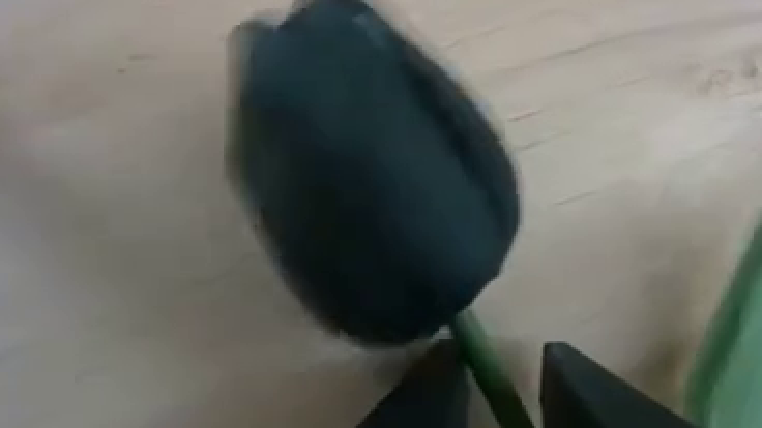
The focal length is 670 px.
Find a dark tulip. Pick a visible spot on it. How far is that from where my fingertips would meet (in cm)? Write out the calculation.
Where the fingertips would meet: at (507, 371), depth ≈ 11.0 cm
Dark tulip: at (367, 156), depth ≈ 7.7 cm
Forward = object depth - fingertip depth = 7.7 - 11.0 = -3.3 cm
Right of the fingertips ≈ -1.9 cm
Down from the fingertips ≈ -3.0 cm
Distance = √(forward² + right² + down²) = √((-3.3)² + (-1.9)² + (-3.0)²) = 4.8 cm
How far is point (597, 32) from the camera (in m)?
0.134
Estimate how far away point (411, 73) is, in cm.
8.1
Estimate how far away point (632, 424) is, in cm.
7.5
